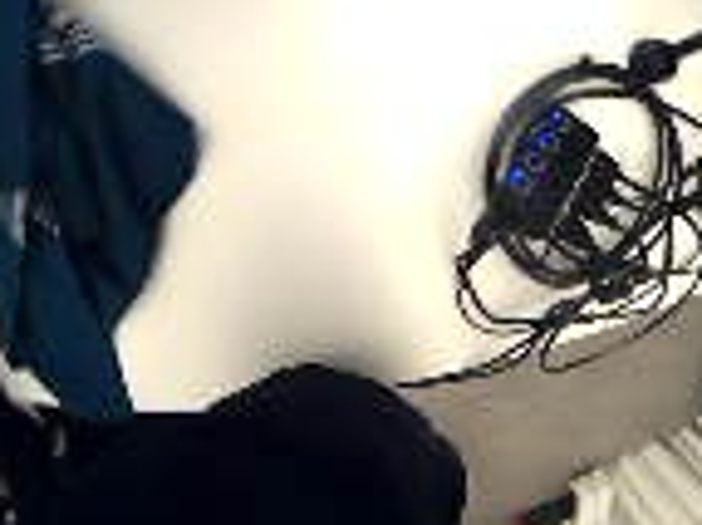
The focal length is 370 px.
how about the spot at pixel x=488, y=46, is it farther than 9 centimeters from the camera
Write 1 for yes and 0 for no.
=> 1
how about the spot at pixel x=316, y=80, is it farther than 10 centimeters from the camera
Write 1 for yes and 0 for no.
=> 1
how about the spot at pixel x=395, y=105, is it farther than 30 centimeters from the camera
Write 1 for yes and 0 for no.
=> 0
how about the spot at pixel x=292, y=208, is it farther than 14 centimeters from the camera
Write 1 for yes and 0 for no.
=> 1
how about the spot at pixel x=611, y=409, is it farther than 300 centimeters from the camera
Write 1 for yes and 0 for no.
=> 0
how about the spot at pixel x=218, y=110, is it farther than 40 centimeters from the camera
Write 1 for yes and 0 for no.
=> 0
